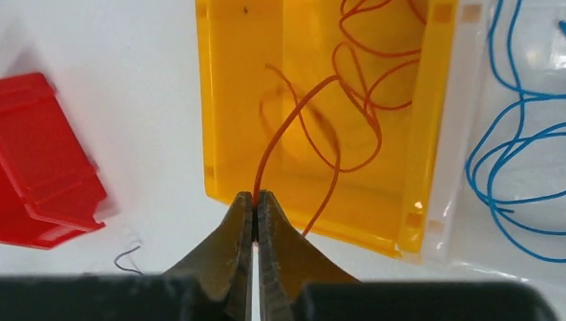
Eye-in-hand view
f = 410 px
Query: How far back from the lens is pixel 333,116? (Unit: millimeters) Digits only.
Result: 272
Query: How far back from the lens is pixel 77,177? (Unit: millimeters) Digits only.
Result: 389
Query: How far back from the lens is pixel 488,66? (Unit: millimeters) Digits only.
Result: 219
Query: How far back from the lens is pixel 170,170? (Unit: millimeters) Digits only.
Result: 364
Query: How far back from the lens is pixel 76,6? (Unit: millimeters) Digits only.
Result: 347
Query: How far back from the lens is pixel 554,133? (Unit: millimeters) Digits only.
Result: 218
